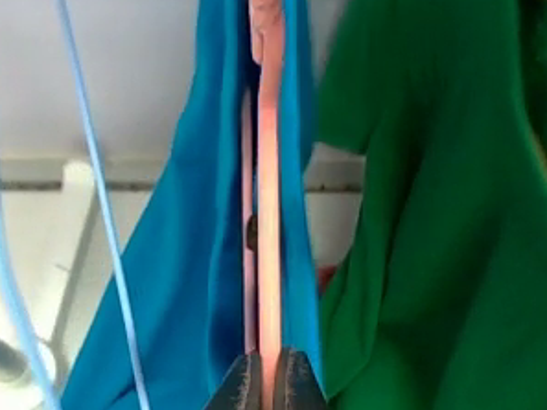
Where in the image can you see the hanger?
(273, 83)

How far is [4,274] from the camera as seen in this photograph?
0.59 m

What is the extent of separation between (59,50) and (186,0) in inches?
4.28

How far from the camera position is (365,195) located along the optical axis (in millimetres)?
438

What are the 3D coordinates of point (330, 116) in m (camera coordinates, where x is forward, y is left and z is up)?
(0.445, -0.035, 0.052)

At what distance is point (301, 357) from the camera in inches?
5.40

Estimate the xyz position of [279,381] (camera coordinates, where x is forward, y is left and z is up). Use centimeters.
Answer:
(12.2, -0.1, -3.0)

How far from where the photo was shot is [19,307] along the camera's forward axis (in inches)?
22.57

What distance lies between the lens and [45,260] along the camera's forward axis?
1.920ft

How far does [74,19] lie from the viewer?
0.51m

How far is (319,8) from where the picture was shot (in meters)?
0.47

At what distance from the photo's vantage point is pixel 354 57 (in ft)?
1.32
